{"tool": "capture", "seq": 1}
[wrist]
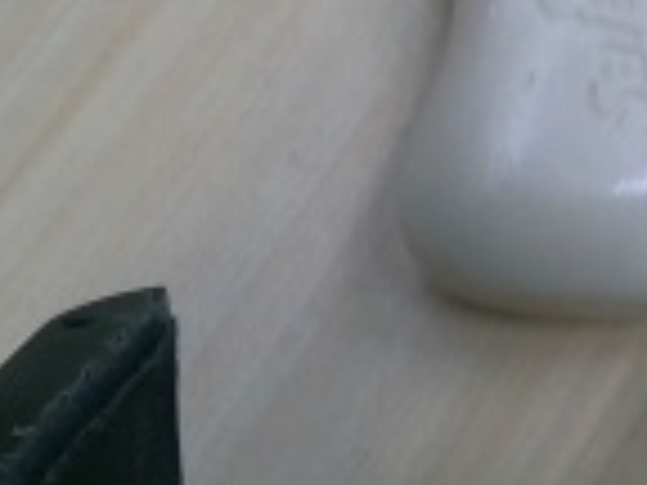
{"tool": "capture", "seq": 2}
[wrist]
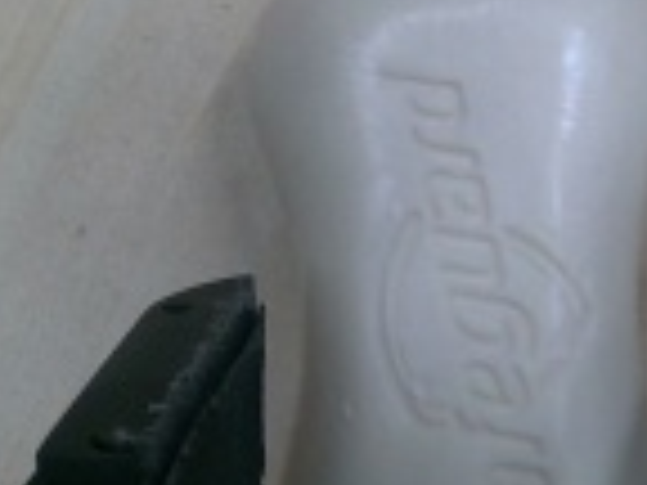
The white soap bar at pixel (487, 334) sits 10 cm from the camera.
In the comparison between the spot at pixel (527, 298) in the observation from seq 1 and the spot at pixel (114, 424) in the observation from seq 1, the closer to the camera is the spot at pixel (114, 424) in the observation from seq 1.
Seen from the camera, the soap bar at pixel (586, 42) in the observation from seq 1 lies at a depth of 13 cm.
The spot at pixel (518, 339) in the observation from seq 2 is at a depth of 10 cm.
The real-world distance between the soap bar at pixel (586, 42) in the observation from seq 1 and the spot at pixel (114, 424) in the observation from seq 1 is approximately 8 cm.
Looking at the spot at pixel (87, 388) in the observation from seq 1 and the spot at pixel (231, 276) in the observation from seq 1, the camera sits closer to the spot at pixel (87, 388) in the observation from seq 1.
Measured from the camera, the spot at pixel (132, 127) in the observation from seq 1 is 17 cm away.
